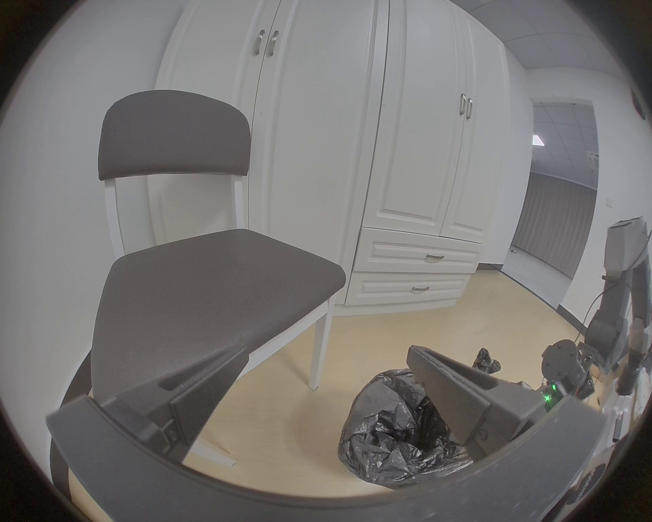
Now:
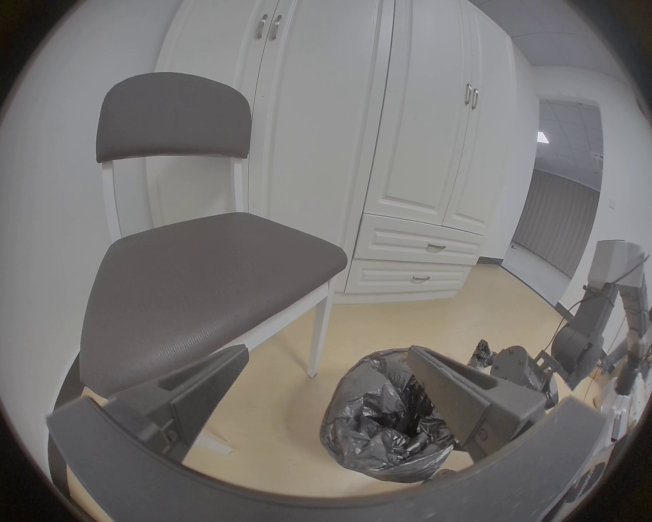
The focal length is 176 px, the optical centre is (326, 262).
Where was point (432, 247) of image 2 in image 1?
[431, 257]
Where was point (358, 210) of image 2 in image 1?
[357, 224]
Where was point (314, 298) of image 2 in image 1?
[315, 315]
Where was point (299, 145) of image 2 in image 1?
[297, 162]
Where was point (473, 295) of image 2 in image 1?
[474, 303]
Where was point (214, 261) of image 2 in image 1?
[218, 281]
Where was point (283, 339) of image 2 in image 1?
[285, 353]
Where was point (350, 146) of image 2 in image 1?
[347, 162]
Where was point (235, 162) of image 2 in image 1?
[236, 180]
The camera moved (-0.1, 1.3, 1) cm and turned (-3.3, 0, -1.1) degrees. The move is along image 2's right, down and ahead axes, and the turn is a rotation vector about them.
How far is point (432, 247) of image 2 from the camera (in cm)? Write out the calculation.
In image 1: (431, 257)
Lens distortion: too large to triangulate
Depth by eye ≈ 73.2 cm
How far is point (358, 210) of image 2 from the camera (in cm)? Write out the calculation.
In image 1: (357, 224)
Lens distortion: small
Without the rotation = (357, 224) rotated by (3.3, 0, 1.1) degrees = (358, 214)
Disparity in y = 214 − 210 = 4 px, too small to triangulate
Depth by eye ≈ 61.2 cm
